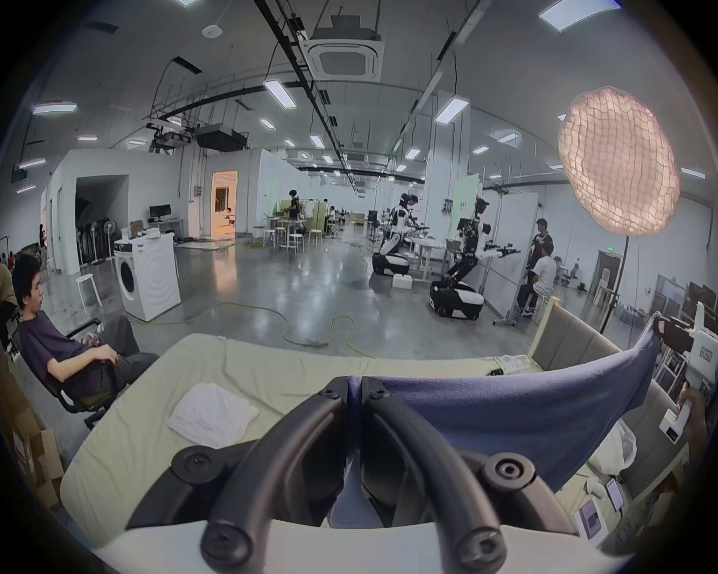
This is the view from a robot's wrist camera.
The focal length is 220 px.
Which lies at a shorter distance from the camera: point (314, 138) or point (532, 217)?
point (532, 217)
Which lies at a shorter distance from the camera: point (343, 200) or point (525, 204)?
point (525, 204)
Which lies at a shorter distance from the camera: point (315, 404) or point (284, 264)?
point (315, 404)
What distance is point (330, 390) from the camera at in feet?
about 0.3ft
